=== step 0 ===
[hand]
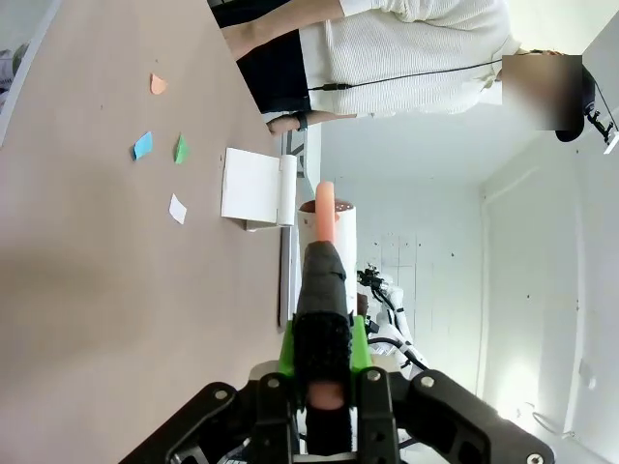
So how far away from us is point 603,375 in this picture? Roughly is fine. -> It's about 6 feet away.
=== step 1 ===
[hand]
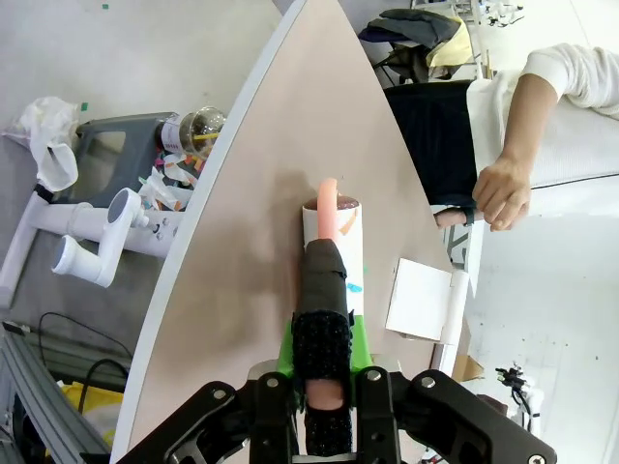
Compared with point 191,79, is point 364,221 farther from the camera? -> no
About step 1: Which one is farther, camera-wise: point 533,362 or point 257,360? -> Point 533,362 lies farther out.
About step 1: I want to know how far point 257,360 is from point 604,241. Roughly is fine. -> Approximately 13 feet.
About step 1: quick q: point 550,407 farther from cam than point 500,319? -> no
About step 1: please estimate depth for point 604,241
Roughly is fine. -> 9 feet, roughly.
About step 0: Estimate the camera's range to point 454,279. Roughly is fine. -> Somewhere near 13 feet.
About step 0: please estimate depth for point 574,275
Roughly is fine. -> About 7 feet from the camera.
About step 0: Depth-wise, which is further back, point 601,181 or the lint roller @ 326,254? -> That would be point 601,181.
